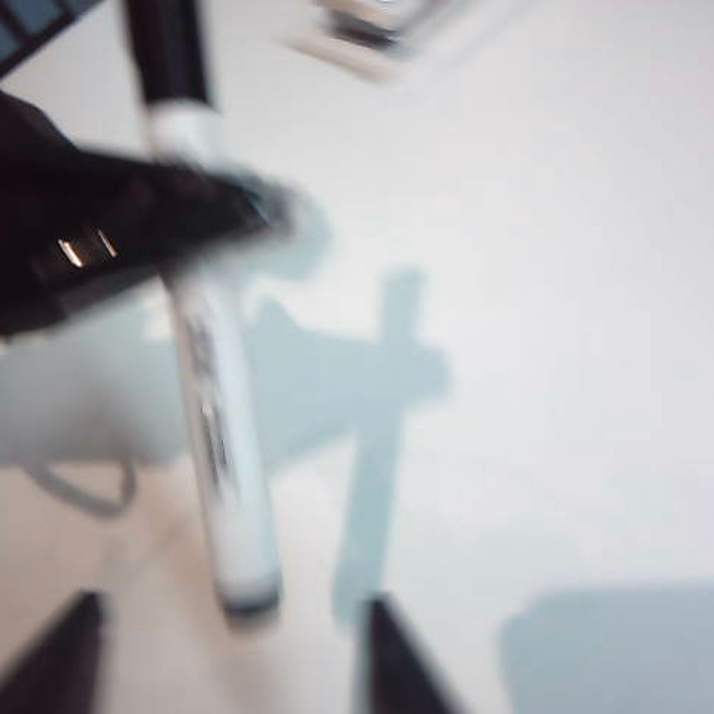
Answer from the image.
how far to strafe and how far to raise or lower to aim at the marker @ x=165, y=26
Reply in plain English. The planar move that aligns the end effector with the marker @ x=165, y=26 is 2.0 centimetres left and 6.7 centimetres up.
